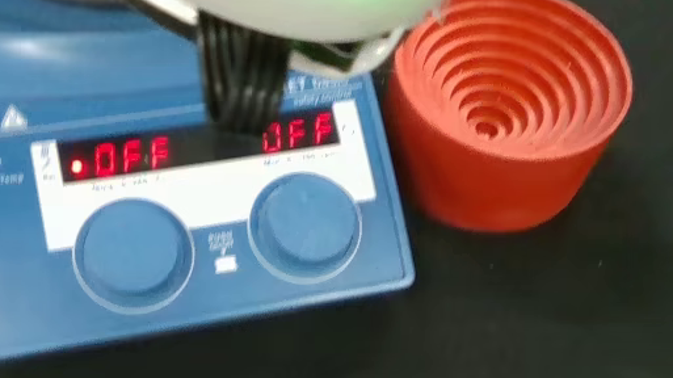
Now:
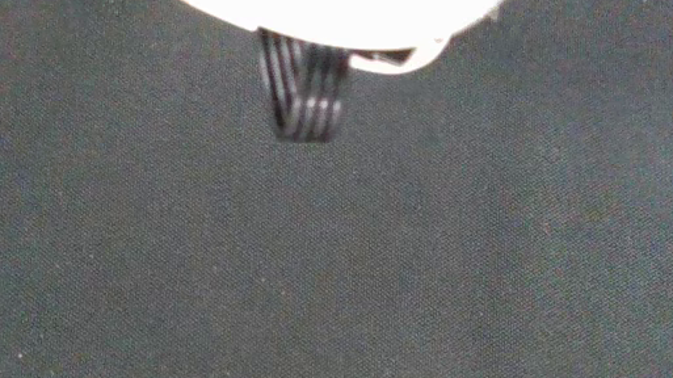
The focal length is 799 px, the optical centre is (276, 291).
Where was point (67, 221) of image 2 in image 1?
out of view
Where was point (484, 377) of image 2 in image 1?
out of view
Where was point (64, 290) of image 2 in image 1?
out of view
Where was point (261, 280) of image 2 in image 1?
out of view
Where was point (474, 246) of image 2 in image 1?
out of view
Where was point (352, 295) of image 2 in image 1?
out of view
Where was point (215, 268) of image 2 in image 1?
out of view
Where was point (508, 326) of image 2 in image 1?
out of view
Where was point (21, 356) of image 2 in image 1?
out of view
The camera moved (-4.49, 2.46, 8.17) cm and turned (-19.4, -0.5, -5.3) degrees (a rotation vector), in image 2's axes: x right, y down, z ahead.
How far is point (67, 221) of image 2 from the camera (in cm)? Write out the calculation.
In image 1: out of view, so can't triangulate
Depth by eye ≈ 19.8 cm
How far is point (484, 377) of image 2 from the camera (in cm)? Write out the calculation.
In image 1: out of view, so can't triangulate
Depth by eye ≈ 20.3 cm
